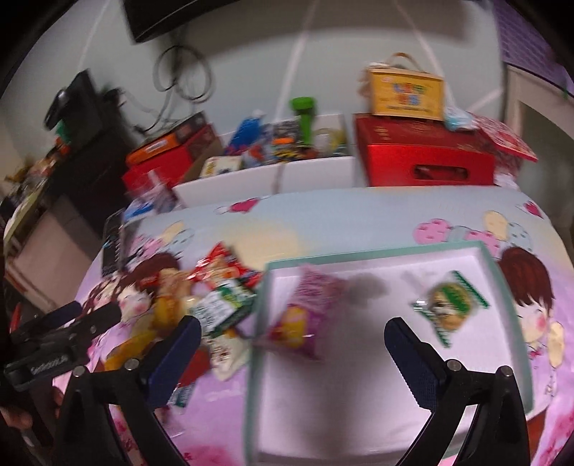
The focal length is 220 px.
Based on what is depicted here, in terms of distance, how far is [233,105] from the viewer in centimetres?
57.3

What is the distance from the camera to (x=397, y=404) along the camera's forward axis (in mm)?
154

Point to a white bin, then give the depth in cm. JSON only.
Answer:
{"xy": [287, 179], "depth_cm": 41.2}

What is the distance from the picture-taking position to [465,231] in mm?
255

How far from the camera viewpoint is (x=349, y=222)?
31.9cm

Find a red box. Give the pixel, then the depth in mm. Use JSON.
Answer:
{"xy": [426, 158], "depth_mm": 361}

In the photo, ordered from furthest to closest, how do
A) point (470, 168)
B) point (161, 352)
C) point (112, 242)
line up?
point (112, 242), point (470, 168), point (161, 352)

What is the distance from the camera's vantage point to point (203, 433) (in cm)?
16.6

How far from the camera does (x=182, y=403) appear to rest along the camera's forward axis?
7.51 inches

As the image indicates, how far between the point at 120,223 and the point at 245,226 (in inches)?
12.73

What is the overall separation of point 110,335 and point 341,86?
80.2cm

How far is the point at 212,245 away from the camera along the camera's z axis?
0.35 m

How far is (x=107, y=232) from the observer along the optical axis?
0.40m

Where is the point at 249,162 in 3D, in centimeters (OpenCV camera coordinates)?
(-11.3, -24.8, 56.1)

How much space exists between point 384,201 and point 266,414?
34.3cm

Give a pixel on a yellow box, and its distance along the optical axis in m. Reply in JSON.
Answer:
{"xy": [405, 94], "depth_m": 0.391}

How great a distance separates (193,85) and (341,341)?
786 millimetres

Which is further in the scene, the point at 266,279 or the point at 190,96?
the point at 190,96

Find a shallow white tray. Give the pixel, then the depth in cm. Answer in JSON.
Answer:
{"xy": [372, 387], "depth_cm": 17.3}

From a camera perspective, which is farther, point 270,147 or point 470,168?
point 270,147

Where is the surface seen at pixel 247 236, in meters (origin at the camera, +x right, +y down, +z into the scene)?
(-0.068, -0.027, 0.342)
